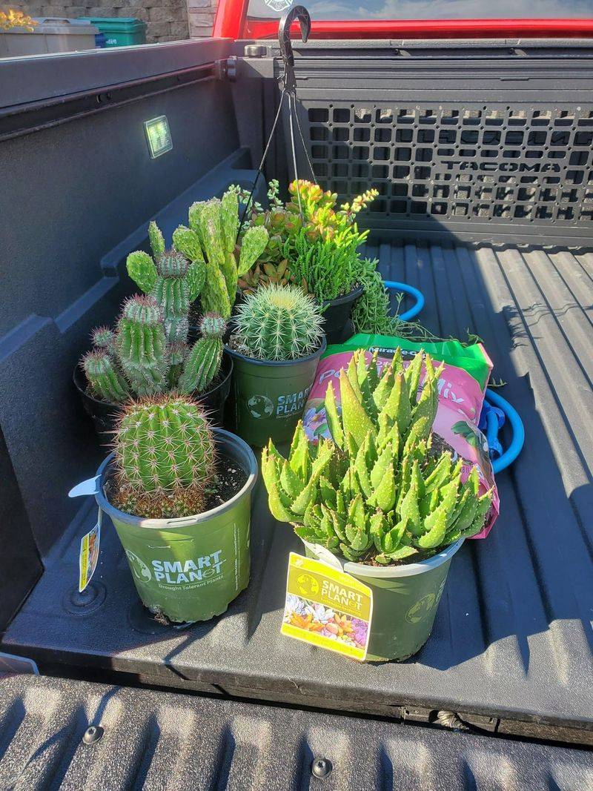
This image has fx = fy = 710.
Question: What's the camera depth reading for the bag of potting mix at column 450, row 405? Measure in cm.
Answer: Estimated at 107.6 cm.

Question: Between the green plastic nursery pot at column 190, row 547 and the black plastic pot at column 113, row 410, which is at greater depth?
Answer: The black plastic pot lies farther out.

Question: Say whether the yellow plant tag at column 327, row 607 is located less than 60 cm from the camera that shot this.
Answer: no

Question: For this image, is the camera closer to the spot at column 571, row 151 or not, when compared with the coiled blue hose at column 489, row 397?
Answer: no

Question: How far is the bag of potting mix at column 450, row 405 away from the spiky succulent rosette at column 376, row 470? Measure in cm.
Answer: Around 35.3 cm, point to point.

